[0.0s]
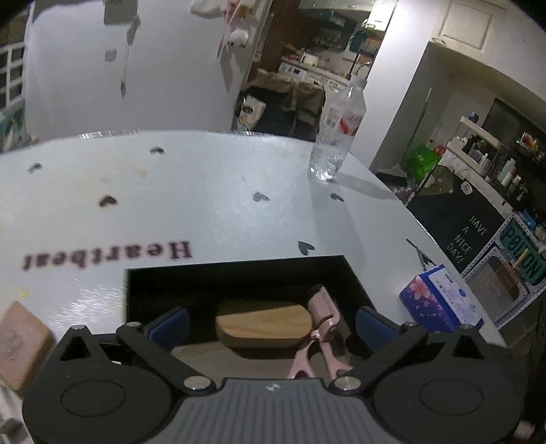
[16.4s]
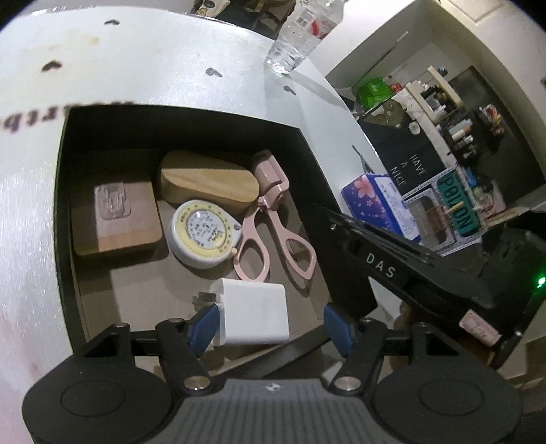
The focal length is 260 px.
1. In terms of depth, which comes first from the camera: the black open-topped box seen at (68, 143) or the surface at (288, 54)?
The black open-topped box seen at (68, 143).
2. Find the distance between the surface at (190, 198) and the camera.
18.5 centimeters.
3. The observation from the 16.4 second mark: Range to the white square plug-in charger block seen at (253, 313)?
16.8 centimeters.
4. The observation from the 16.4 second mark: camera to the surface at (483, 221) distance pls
103.0 centimeters.
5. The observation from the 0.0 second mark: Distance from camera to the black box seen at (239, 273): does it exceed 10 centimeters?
Yes.
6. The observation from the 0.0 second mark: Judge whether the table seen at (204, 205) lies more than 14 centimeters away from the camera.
Yes.
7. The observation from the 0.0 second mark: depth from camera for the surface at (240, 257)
29.9 centimeters.
